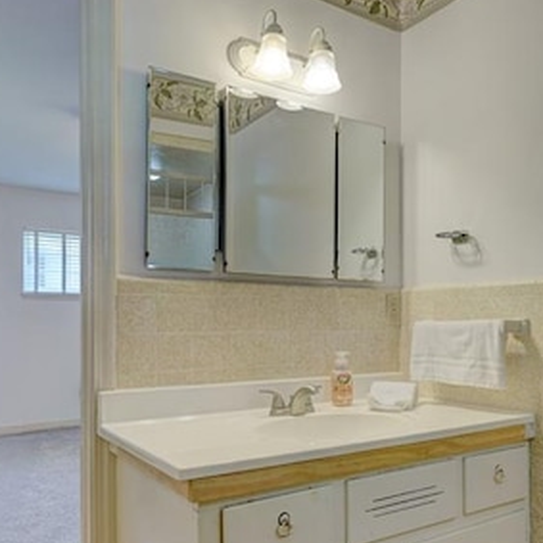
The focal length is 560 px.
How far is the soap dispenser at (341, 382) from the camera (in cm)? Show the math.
Edges: (341, 350), (341, 407)
True size ≈ 18.5 cm
Apparent size = 407 - 350 = 57 px
Depth = focal length × true size / apparent size = 560 × 18.5 / 57 = 181.8 cm
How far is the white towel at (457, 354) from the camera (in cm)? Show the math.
Edges: (409, 354), (504, 354)
True size ≈ 29.3 cm
Apparent size = 504 - 409 = 95 px
Depth = focal length × true size / apparent size = 560 × 29.3 / 95 = 172.7 cm
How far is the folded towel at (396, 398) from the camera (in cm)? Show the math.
Edges: (368, 395), (417, 396)
True size ≈ 15.9 cm
Apparent size = √((417 - 368)² + (396 - 395)²) = 49 px
Depth = focal length × true size / apparent size = 560 × 15.9 / 49 = 181.7 cm
